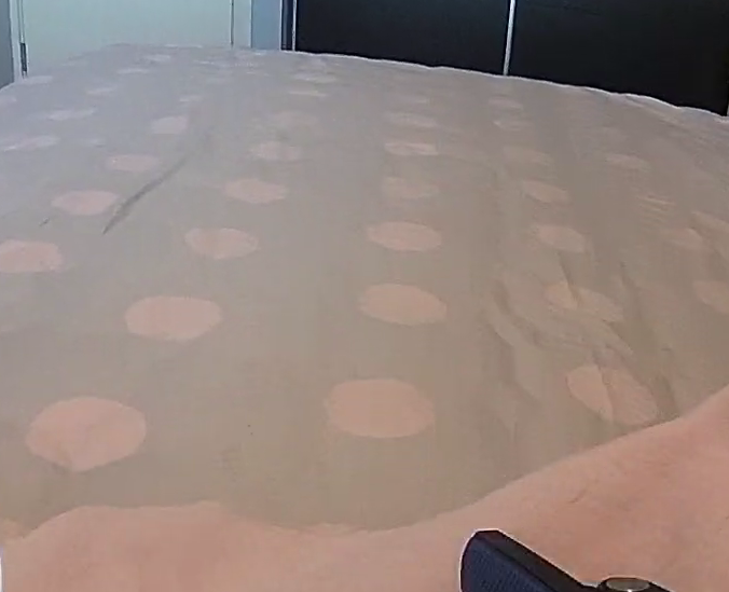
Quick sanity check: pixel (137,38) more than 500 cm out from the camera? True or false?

false

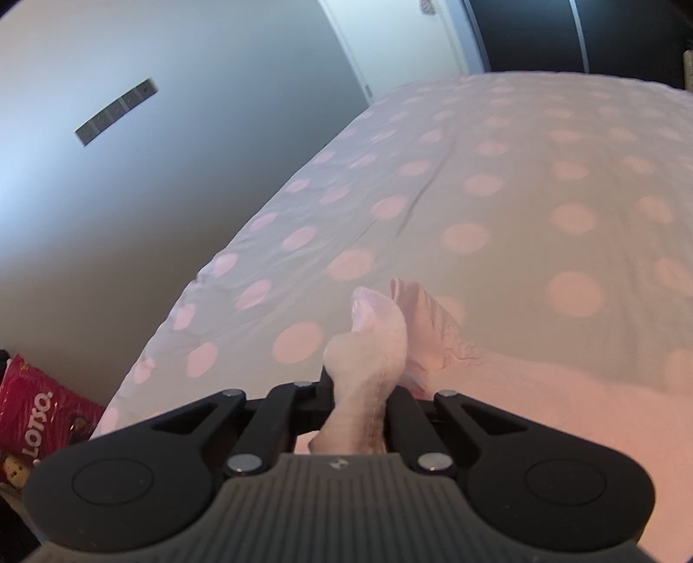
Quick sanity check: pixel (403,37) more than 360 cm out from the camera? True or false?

false

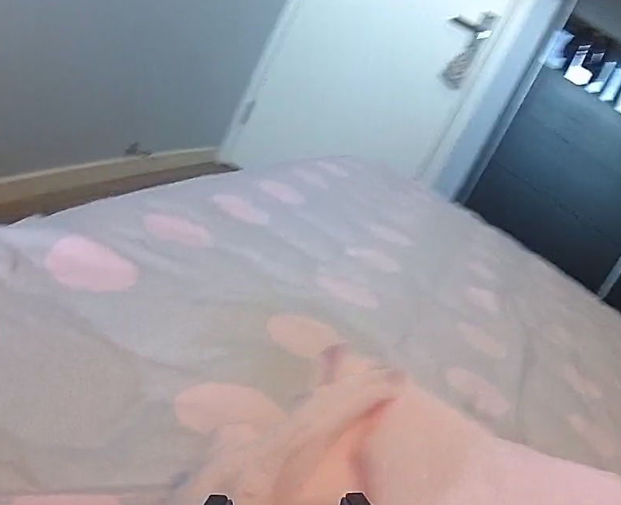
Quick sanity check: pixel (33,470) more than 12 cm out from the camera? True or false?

true

